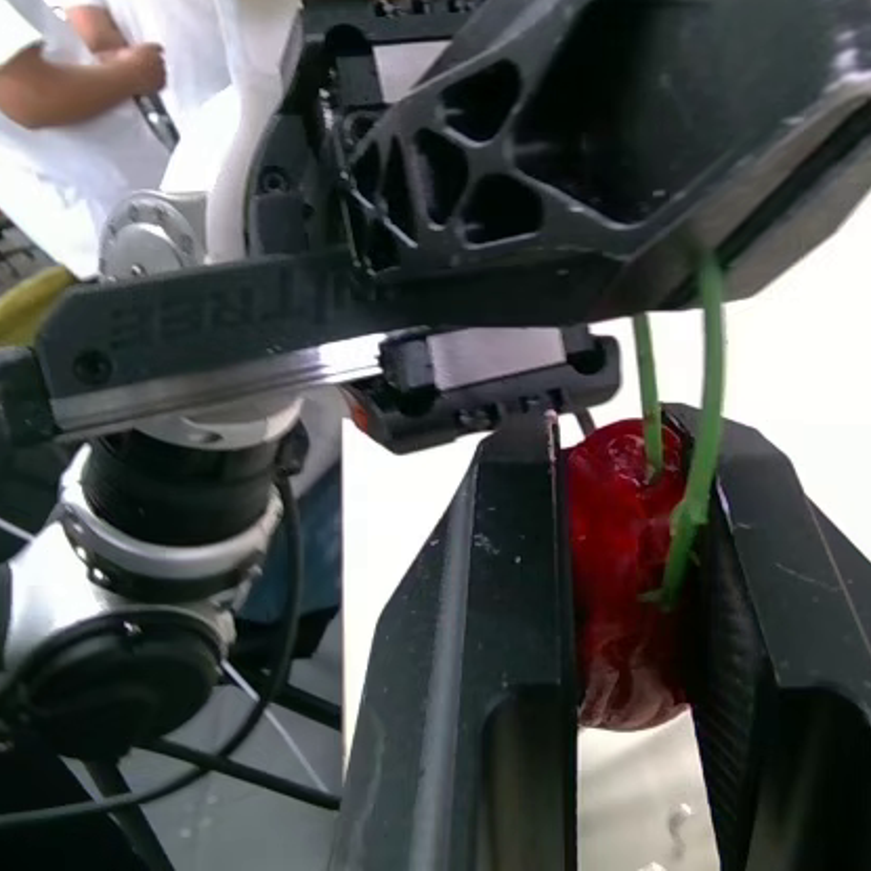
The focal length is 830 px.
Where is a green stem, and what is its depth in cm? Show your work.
Position in the image: (691, 513)
Endpoints: (681, 592), (720, 271)
Span in pixels = sqrt((720 - 681)**2 + (592 - 271)**2) = 323 px
Actual span ~ 2.8 cm
Distance from the camera = focal length * actual span / span in pixels = 830 * 2.8 / 323 = 7.2 cm
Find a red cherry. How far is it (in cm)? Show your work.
Position in the image: (630, 641)
Endpoints: (626, 420), (626, 729)
Span in pixels = 729 - 420 = 309 px
Actual span ~ 2.9 cm
Distance from the camera = focal length * actual span / span in pixels = 830 * 2.9 / 309 = 7.8 cm
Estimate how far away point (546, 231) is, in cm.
6.7
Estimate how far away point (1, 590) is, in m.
0.260
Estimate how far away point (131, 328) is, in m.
0.107
